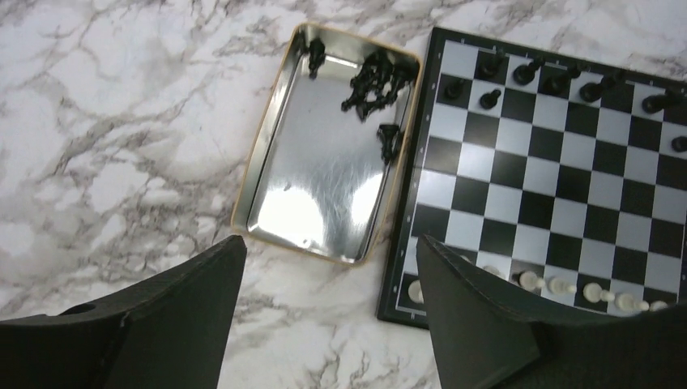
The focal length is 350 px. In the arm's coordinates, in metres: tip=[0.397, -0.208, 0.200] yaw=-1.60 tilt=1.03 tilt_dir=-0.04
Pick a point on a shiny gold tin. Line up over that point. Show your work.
Shiny gold tin: pixel (316, 178)
Going straight down, the gripper lands at: (332, 250)
Offset right in the image: about -0.015 m
Offset up in the image: about 0.067 m
Image right, in the arm's axes = (cos(yaw), sin(yaw)) = (cos(-1.60), sin(-1.60)) = (-0.029, -1.000)
Image up, in the arm's axes = (-sin(yaw), cos(yaw)) = (1.000, -0.029)
Move = offset right * image right + offset up * image up = -0.015 * (-0.029, -1.000) + 0.067 * (1.000, -0.029) = (0.067, 0.013) m
New position = tip + move = (0.397, -0.208) + (0.067, 0.013) = (0.464, -0.195) m
Length of the move = sqrt(0.067^2 + 0.013^2) = 0.068 m
Lined up to begin with (within 0.02 m)? 0.068 >= 0.02, so no
